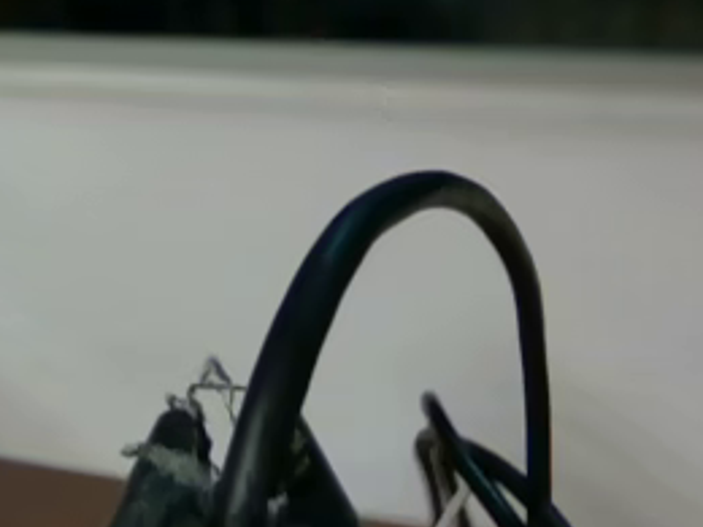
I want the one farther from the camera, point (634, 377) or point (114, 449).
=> point (114, 449)
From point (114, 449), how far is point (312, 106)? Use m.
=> 0.366 m
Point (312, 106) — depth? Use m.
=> 0.540 m
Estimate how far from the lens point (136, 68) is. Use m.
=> 0.549 m
